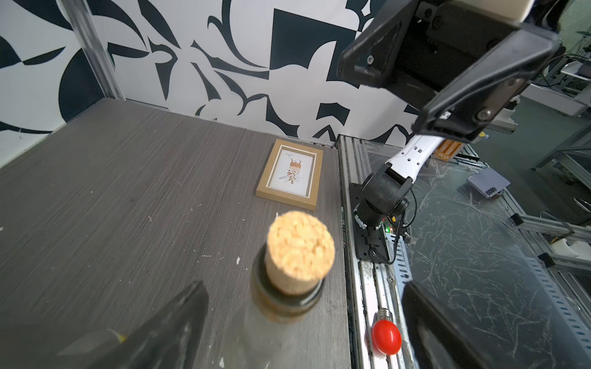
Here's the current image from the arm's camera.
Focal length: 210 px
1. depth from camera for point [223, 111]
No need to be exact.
27 inches
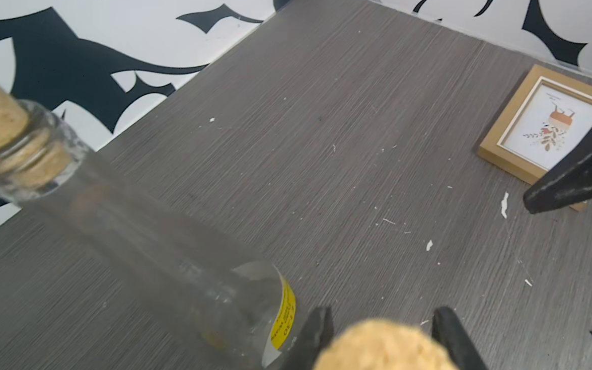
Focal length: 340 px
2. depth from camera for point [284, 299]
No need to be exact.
12 inches
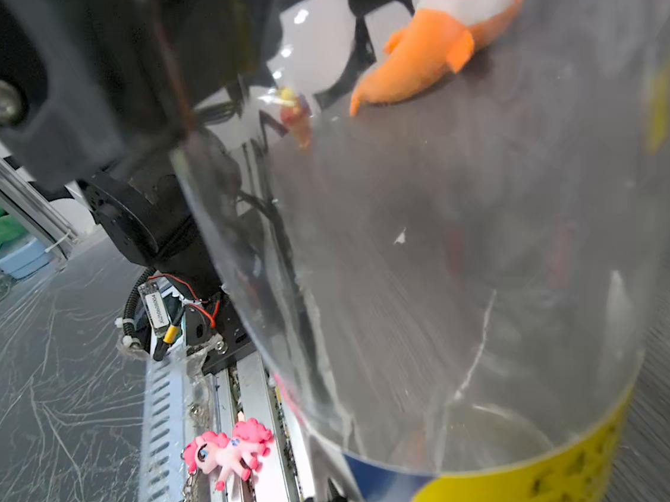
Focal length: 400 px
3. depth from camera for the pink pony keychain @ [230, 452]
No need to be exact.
10 inches
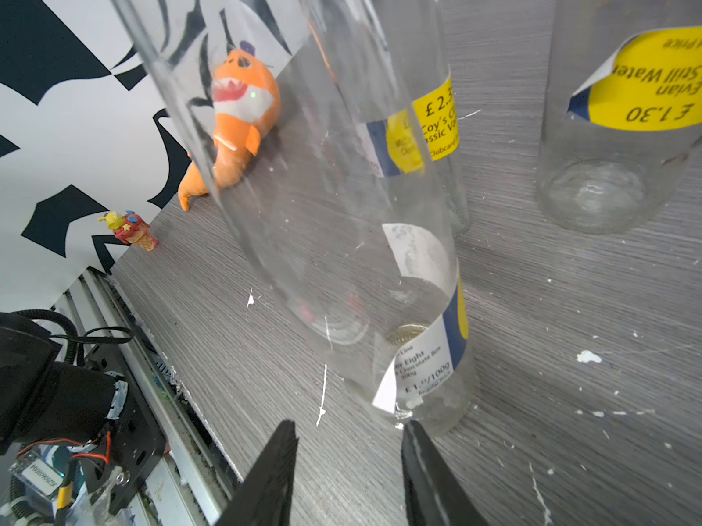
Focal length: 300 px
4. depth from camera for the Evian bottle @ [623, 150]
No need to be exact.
5 inches
